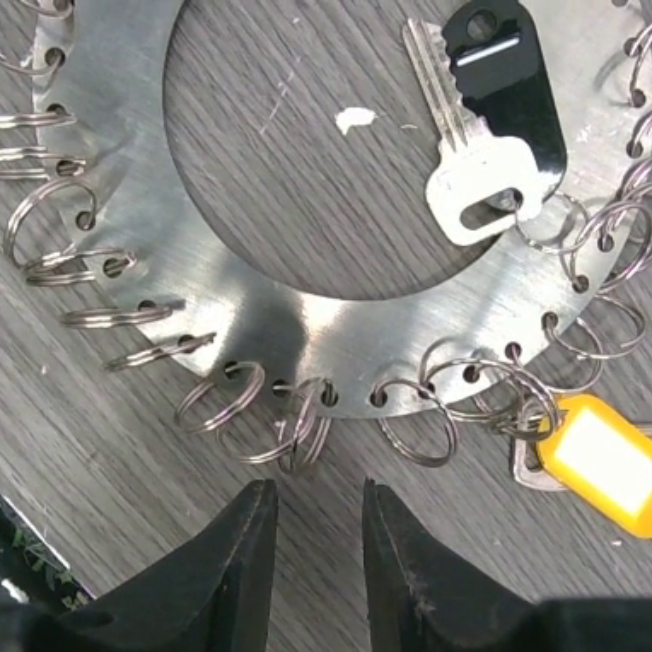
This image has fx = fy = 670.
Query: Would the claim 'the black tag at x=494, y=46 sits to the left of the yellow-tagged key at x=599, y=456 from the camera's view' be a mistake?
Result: No.
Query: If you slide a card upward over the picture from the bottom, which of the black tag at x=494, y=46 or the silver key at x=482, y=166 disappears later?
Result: The black tag.
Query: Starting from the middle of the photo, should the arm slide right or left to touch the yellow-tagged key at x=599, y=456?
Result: Right.
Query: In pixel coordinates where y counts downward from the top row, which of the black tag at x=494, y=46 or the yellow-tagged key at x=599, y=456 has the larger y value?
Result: The yellow-tagged key.
